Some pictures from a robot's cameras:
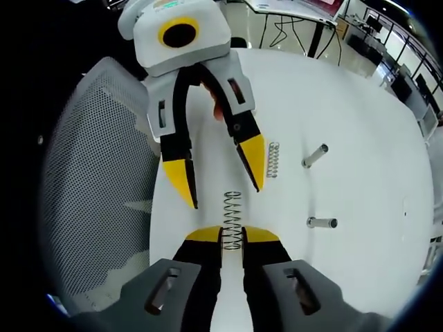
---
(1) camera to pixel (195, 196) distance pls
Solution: 4.9 inches
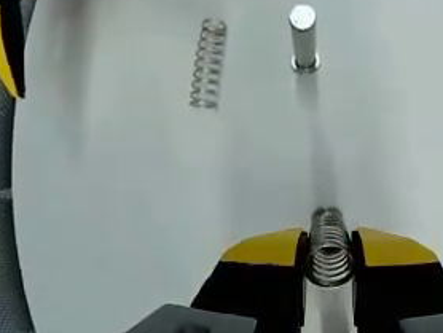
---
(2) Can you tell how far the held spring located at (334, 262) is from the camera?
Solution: 4.3 inches
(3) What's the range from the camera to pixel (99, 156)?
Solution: 8.3 inches
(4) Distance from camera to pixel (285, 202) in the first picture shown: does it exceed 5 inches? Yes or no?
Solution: yes
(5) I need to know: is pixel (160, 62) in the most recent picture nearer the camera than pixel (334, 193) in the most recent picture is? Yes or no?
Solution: no
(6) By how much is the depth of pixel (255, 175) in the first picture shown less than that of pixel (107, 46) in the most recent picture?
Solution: 3.7 inches
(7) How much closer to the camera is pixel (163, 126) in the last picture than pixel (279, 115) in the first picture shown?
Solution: 1.5 inches
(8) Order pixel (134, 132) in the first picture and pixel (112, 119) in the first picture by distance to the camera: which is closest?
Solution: pixel (112, 119) in the first picture
